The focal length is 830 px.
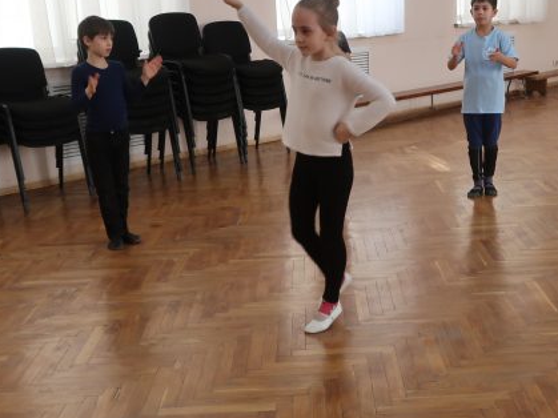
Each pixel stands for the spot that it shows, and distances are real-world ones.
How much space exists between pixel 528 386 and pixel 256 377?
0.95 meters

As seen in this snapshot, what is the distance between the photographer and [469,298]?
11.9ft

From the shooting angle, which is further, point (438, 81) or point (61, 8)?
point (438, 81)

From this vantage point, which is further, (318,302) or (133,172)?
(133,172)

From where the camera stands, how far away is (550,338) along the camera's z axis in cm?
316

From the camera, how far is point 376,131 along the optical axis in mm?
8208

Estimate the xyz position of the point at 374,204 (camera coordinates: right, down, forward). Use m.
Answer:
(0.62, -0.03, 5.31)

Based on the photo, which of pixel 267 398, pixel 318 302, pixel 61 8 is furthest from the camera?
pixel 61 8

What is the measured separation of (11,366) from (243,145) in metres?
3.77

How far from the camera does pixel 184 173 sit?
6.54 metres

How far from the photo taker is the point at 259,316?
3570mm

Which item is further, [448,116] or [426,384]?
[448,116]

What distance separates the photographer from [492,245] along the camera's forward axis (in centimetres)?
433

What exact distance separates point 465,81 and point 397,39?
12.7 feet

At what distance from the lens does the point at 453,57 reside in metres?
4.91

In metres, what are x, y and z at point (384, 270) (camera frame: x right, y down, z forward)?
(0.52, 0.30, 4.05)

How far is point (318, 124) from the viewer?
3076 mm

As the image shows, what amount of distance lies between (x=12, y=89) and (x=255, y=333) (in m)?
3.31

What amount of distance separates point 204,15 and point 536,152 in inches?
118

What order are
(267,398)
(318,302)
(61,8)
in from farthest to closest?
(61,8)
(318,302)
(267,398)

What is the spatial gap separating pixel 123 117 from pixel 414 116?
196 inches

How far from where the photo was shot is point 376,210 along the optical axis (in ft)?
16.9

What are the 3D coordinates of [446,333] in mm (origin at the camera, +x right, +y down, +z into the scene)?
(667, 495, 3271)
